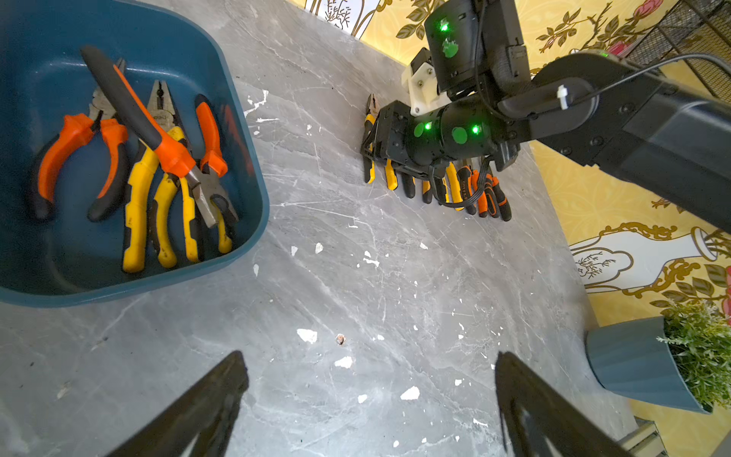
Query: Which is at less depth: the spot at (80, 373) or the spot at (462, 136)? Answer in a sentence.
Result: The spot at (80, 373) is in front.
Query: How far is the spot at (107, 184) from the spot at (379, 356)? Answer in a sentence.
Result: They're about 29.4 cm apart.
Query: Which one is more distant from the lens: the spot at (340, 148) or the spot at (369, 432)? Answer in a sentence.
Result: The spot at (340, 148) is further.
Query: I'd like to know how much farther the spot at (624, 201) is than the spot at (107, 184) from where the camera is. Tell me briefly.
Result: 40.7 cm behind.
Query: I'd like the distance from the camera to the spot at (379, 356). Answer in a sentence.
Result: The camera is 28.9 cm from the spot at (379, 356).
